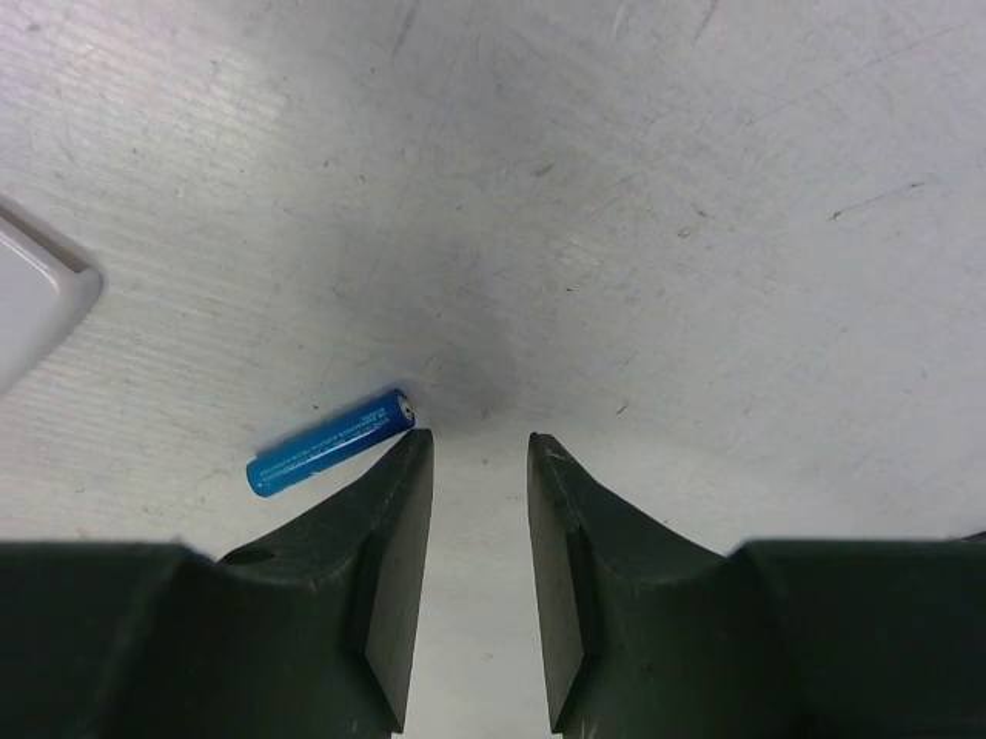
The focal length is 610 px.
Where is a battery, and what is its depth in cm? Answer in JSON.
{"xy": [328, 442], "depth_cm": 14.2}
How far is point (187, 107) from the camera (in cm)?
10.1
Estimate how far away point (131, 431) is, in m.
0.14
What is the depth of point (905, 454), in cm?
20.0
